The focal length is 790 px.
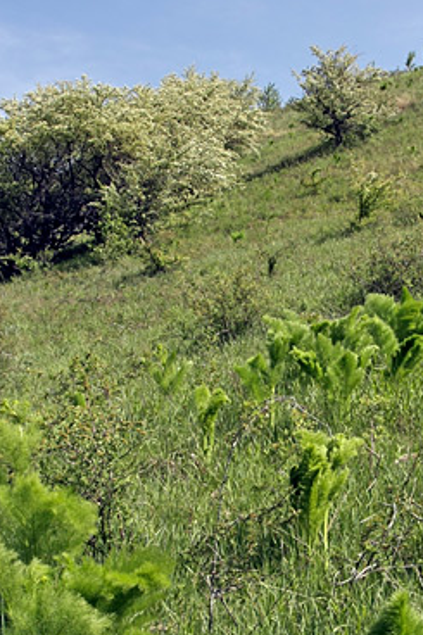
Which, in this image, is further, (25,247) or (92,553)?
(25,247)

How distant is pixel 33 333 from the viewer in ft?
43.6

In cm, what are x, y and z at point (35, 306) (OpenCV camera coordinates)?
(-333, -13, 1624)

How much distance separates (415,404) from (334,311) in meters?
4.86

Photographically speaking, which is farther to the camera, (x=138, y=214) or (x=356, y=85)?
(x=356, y=85)

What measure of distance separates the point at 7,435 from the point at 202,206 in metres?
21.4

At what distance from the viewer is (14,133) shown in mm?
24361

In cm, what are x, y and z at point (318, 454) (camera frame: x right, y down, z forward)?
(39, 50, 284)

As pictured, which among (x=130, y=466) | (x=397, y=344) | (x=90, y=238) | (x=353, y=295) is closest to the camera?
(x=130, y=466)

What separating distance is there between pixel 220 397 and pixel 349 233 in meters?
13.2

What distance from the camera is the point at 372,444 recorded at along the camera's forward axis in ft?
11.3

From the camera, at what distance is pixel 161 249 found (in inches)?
799

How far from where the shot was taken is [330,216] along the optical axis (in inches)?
788

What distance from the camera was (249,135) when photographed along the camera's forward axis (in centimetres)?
3332

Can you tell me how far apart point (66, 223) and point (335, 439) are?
904 inches

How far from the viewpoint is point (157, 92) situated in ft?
98.6

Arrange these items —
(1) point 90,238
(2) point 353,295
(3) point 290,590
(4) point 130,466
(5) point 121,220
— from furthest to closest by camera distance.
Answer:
(1) point 90,238 > (5) point 121,220 > (2) point 353,295 > (4) point 130,466 > (3) point 290,590

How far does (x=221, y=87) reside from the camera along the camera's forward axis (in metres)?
34.9

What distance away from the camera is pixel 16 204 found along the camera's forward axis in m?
24.8

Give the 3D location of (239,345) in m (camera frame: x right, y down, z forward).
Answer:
(0.30, 0.31, 8.45)

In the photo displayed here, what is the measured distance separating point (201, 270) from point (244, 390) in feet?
33.3

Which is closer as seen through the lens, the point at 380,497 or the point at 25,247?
the point at 380,497

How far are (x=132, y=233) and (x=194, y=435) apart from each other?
16.4m
